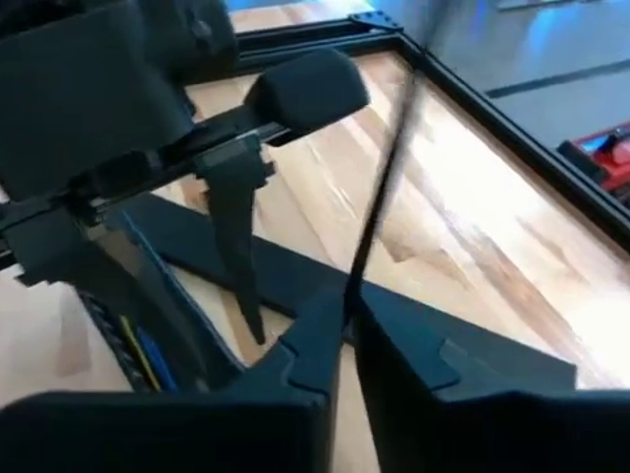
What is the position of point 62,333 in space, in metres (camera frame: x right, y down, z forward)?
(-0.170, 0.065, 0.286)

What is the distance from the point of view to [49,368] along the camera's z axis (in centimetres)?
27.0

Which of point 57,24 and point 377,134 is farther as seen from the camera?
point 377,134

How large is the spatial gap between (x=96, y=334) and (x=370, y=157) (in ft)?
0.93

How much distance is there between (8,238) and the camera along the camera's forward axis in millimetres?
142

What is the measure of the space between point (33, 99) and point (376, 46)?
1.717 feet

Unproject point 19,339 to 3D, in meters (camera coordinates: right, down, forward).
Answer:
(-0.196, 0.068, 0.282)

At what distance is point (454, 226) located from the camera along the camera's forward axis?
0.37 metres

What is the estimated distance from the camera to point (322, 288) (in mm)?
318

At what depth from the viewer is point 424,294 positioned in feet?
1.06

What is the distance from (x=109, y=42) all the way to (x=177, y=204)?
0.886 ft

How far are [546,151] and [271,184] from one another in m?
0.27

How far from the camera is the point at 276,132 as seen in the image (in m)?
0.17

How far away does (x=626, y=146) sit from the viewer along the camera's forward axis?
114.8 centimetres

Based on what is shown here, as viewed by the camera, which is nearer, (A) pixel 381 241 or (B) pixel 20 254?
(B) pixel 20 254

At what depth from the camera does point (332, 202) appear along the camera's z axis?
38.0 centimetres
